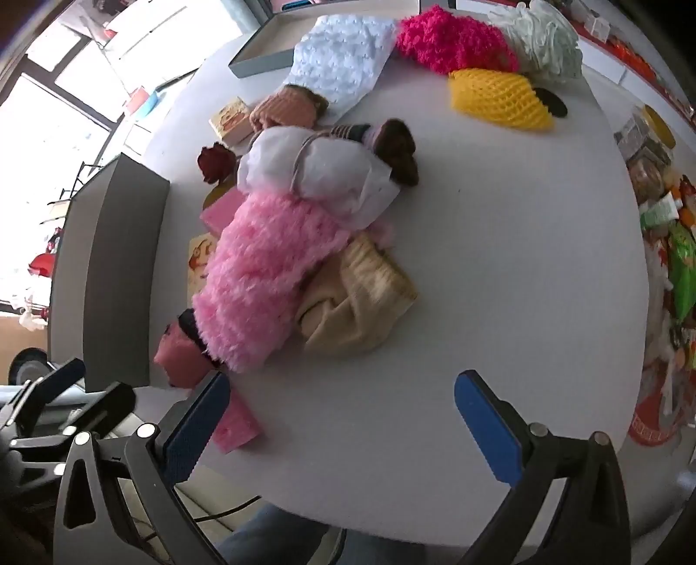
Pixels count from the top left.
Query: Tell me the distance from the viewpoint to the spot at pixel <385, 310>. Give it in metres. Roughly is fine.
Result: about 0.16 m
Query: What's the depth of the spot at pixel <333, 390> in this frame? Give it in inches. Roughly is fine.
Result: about 8 in
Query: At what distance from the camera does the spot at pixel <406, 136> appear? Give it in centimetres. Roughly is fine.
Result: about 16 cm
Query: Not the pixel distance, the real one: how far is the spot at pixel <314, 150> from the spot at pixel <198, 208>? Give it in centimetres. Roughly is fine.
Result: about 19 cm
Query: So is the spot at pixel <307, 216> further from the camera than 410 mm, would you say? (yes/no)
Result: no
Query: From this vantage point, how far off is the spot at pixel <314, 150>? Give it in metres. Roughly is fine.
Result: about 0.15 m
